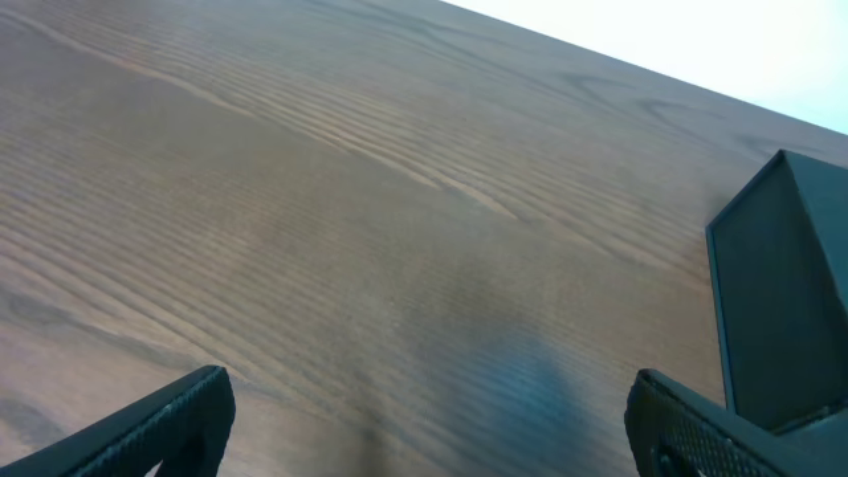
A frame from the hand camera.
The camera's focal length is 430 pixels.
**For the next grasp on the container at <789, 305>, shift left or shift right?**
right

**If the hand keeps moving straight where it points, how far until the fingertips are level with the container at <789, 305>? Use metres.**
0.125 m

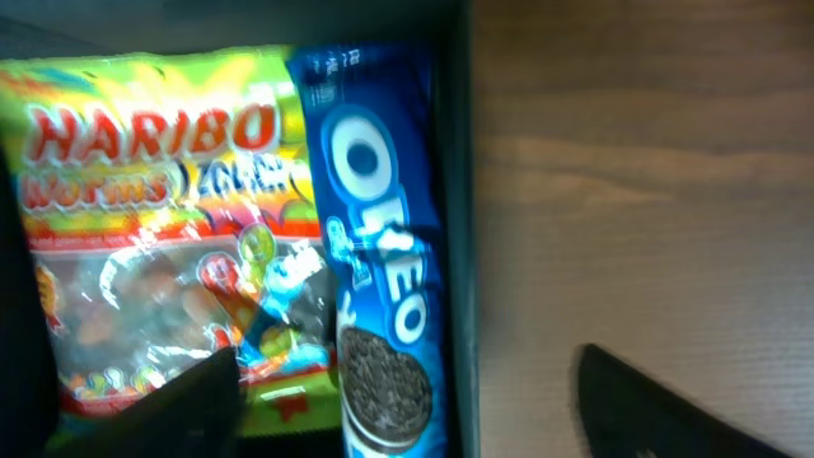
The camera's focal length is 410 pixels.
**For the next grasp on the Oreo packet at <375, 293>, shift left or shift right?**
left

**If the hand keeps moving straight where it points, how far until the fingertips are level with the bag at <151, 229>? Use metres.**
0.083 m

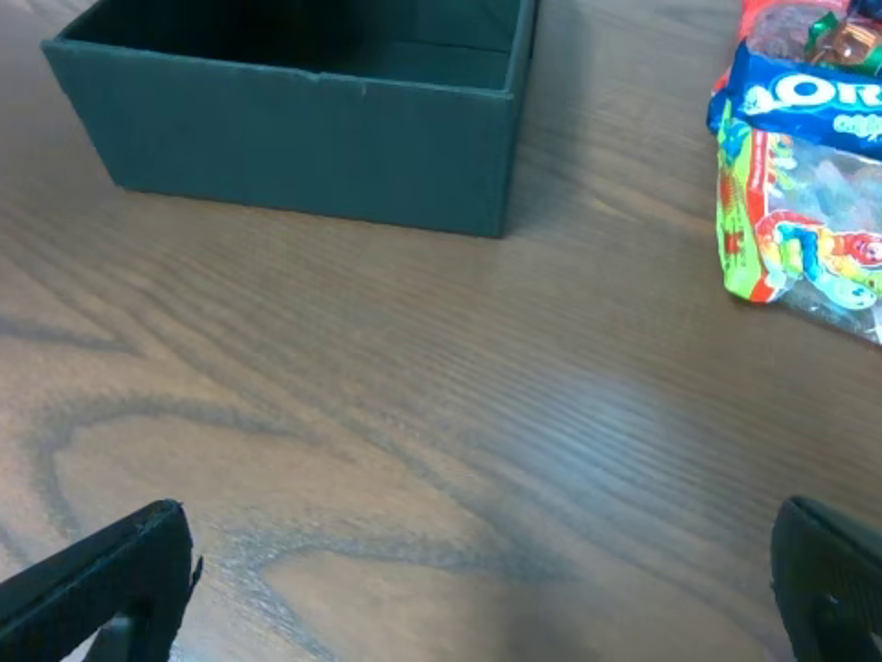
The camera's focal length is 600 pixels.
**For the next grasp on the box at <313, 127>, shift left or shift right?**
left

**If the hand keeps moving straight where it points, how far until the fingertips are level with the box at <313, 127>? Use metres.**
0.197 m

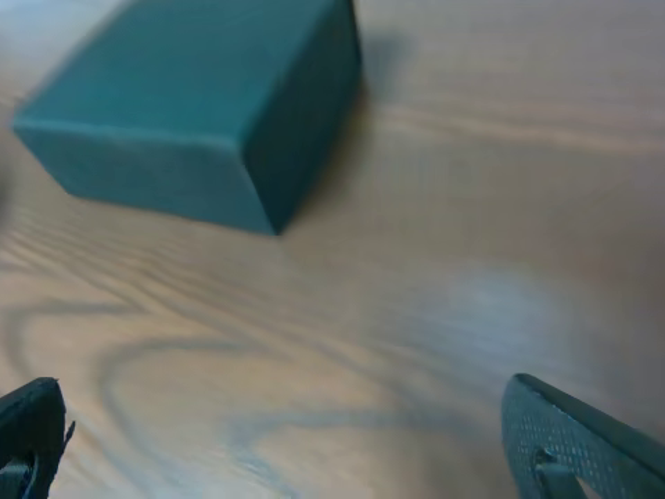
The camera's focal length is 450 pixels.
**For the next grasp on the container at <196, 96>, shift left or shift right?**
left

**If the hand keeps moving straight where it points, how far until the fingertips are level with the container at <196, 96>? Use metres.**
0.204 m

